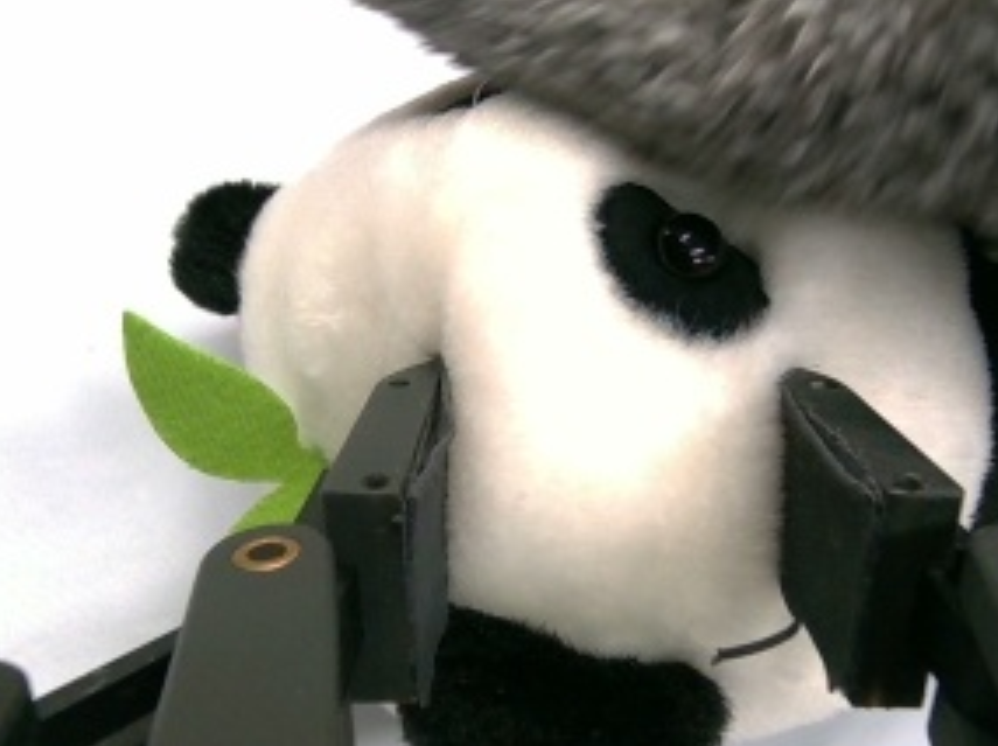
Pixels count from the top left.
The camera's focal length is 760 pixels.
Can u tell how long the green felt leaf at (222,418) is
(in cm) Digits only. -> 3.1
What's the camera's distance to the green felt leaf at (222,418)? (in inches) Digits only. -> 4.8
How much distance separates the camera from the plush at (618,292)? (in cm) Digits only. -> 9.7
